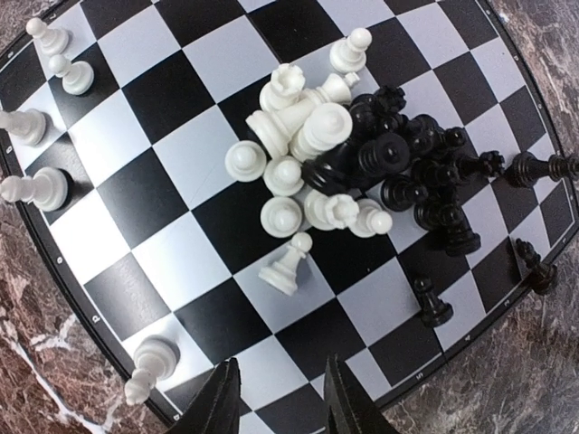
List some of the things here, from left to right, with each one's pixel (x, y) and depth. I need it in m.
- white chess piece: [30, 126]; 0.104 m
- white chess piece: [48, 189]; 0.106 m
- white chess piece: [52, 42]; 0.103 m
- white chess piece: [78, 77]; 0.106 m
- chessboard: [153, 234]; 0.120 m
- white chess piece: [155, 360]; 0.115 m
- white chess piece: [245, 161]; 0.115 m
- white chess piece: [275, 130]; 0.104 m
- white chess piece: [280, 217]; 0.117 m
- white chess piece: [281, 274]; 0.119 m
- white chess piece: [282, 175]; 0.102 m
- white chess piece: [286, 84]; 0.098 m
- white chess piece: [330, 124]; 0.084 m
- white chess piece: [339, 212]; 0.099 m
- white chess piece: [347, 55]; 0.112 m
- white chess piece: [372, 220]; 0.106 m
- black chess piece: [399, 193]; 0.118 m
- black chess piece: [435, 312]; 0.121 m
- black chess piece: [543, 278]; 0.126 m

